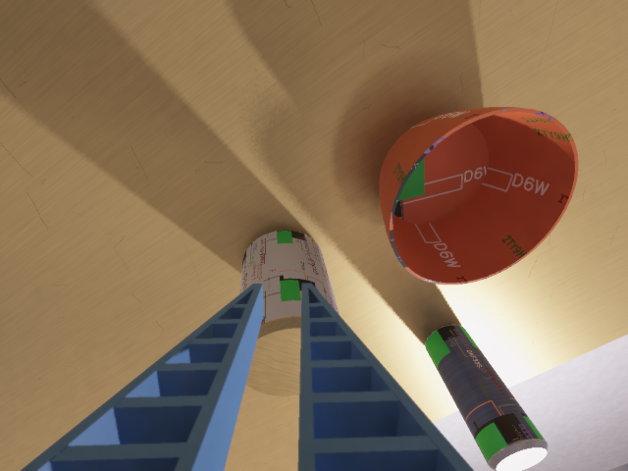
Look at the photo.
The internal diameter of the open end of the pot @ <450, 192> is 12 centimeters.
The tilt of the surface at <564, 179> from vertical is 5 degrees.
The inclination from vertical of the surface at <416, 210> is 90 degrees.
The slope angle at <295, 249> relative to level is 90 degrees.
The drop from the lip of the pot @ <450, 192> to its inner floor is 7 centimeters.
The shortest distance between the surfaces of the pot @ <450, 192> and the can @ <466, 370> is 13 centimeters.
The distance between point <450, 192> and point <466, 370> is 18 centimeters.
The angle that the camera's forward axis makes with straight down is 32 degrees.
